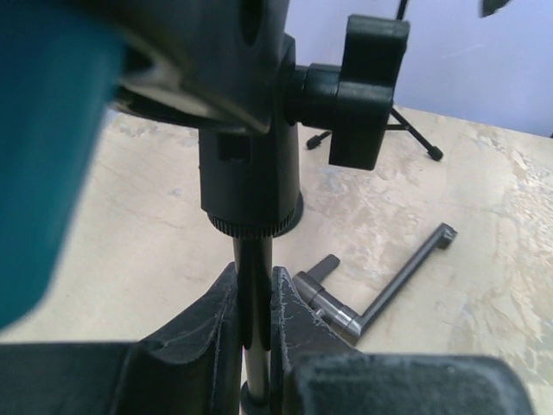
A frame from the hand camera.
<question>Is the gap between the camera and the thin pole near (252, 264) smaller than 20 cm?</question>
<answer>Yes</answer>
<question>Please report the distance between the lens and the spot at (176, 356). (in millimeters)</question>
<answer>62 mm</answer>
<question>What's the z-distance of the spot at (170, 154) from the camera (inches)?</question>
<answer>21.2 in</answer>
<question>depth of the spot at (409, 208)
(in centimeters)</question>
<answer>47.9 cm</answer>
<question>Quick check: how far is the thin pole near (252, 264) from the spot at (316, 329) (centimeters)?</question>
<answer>2.5 cm</answer>
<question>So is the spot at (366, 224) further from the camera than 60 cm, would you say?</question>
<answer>No</answer>
